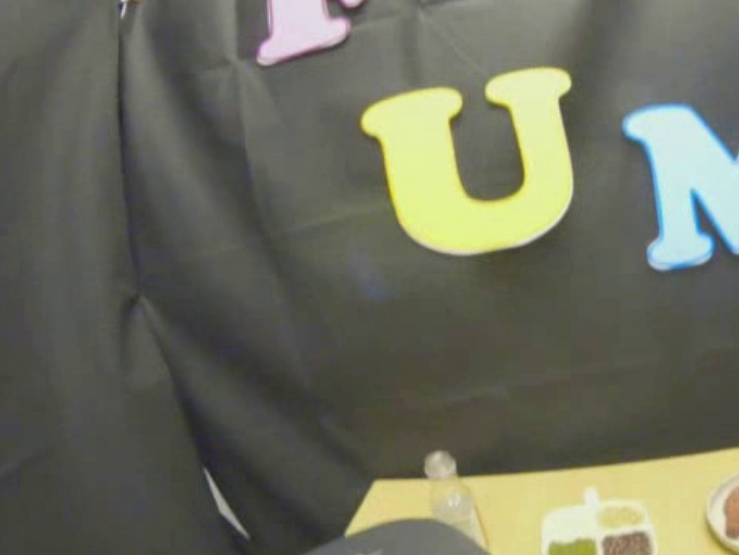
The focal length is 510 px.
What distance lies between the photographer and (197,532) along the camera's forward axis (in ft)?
2.829

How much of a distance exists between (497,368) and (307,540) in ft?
2.193

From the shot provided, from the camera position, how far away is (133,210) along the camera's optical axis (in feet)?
3.256

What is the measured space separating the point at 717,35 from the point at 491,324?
29.68 inches

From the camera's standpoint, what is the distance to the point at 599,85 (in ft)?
2.409

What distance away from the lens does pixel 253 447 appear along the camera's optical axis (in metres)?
1.005

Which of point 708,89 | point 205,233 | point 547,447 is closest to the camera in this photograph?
point 708,89

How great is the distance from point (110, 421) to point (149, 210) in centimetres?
46.9

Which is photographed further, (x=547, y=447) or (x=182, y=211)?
(x=182, y=211)

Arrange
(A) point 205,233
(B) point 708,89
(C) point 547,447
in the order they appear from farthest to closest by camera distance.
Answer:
(A) point 205,233 → (C) point 547,447 → (B) point 708,89

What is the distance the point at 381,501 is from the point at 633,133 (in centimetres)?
88.4

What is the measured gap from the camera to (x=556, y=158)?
2.493ft

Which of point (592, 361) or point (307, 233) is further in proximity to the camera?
point (307, 233)

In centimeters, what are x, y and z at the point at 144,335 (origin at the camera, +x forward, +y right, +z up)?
(95.1, -47.1, -11.1)

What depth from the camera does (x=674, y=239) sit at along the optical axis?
73.5 cm

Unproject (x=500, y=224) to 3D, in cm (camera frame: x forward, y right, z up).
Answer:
(80.3, 21.2, 10.3)

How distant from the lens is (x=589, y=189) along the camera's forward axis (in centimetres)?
76.6

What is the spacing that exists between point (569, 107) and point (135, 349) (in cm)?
94.0

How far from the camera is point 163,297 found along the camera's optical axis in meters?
0.998

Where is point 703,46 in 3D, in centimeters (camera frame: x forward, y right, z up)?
(66.2, 53.8, 50.9)

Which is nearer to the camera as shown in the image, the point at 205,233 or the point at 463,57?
the point at 463,57

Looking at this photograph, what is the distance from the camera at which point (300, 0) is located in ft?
2.822

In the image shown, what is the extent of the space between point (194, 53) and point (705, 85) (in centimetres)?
99.0
